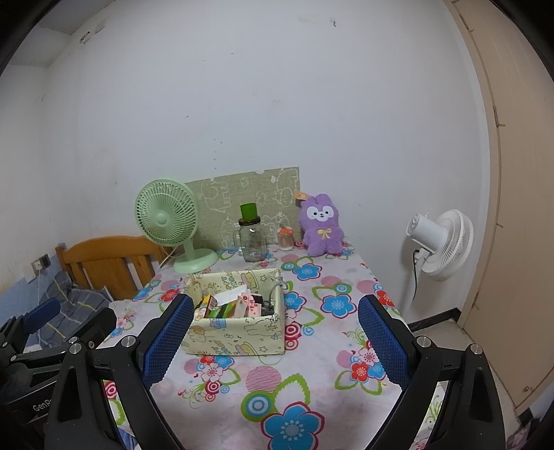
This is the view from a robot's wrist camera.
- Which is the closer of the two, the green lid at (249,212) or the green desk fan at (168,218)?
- Between the green lid at (249,212) and the green desk fan at (168,218), the one closer to the camera is the green desk fan.
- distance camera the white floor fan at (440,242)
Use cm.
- The distance from the camera to the white floor fan at (440,242) is 61 centimeters.
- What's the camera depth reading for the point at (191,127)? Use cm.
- The distance from the camera to the point at (191,127) is 67 centimeters.
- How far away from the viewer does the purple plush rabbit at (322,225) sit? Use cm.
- From the lens, the purple plush rabbit at (322,225) is about 67 centimeters away.
